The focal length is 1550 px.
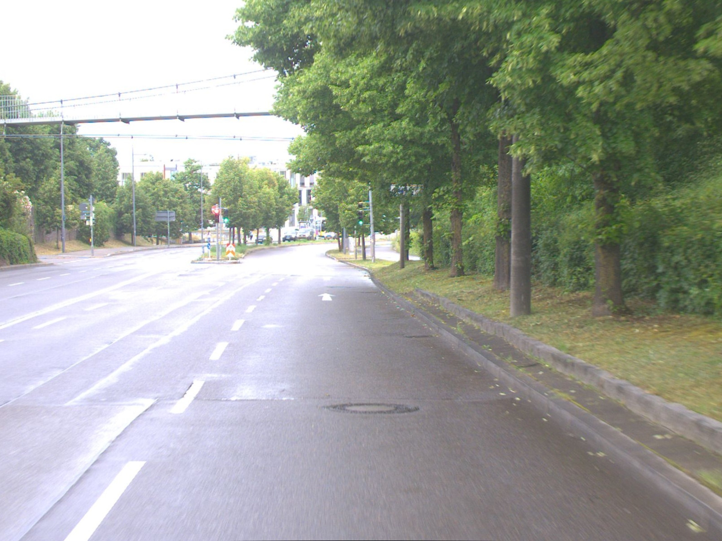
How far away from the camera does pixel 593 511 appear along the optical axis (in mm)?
8820

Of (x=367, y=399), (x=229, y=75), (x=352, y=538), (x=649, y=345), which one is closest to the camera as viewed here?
(x=352, y=538)

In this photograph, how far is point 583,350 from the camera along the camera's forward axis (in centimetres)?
1638

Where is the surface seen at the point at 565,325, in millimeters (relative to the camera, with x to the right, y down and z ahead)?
(2598, 691, 19681)

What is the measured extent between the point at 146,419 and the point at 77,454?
214 centimetres

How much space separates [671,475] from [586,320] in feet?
34.8

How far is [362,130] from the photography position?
4676 cm

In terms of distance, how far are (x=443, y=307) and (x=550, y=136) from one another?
42.1 ft

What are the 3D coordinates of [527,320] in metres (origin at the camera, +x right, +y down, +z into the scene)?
(2.29, 0.68, 21.30)

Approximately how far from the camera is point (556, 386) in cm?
1450

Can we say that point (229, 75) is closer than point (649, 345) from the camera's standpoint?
No

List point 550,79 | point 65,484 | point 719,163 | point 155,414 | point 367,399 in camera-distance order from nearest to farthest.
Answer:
point 65,484 → point 155,414 → point 367,399 → point 550,79 → point 719,163

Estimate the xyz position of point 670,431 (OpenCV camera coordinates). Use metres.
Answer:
(2.19, 1.13, 10.97)

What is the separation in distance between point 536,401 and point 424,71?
18.0 meters

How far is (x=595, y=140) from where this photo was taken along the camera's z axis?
17.2 metres

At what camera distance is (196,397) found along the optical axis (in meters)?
14.8

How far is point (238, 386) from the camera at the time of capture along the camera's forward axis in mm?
15922

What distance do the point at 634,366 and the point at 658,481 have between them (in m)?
4.57

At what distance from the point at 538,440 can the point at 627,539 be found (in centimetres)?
374

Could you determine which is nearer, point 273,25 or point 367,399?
point 367,399

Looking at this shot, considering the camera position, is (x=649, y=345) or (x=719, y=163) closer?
(x=649, y=345)

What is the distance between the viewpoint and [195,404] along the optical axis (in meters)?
14.4

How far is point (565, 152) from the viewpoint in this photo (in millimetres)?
17472
